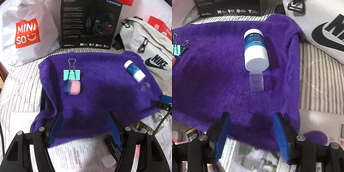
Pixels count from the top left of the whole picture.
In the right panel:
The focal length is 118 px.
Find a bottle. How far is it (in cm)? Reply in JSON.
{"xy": [255, 50], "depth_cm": 16.6}
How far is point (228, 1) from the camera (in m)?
0.265
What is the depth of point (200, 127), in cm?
12.3
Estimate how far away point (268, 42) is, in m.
0.215
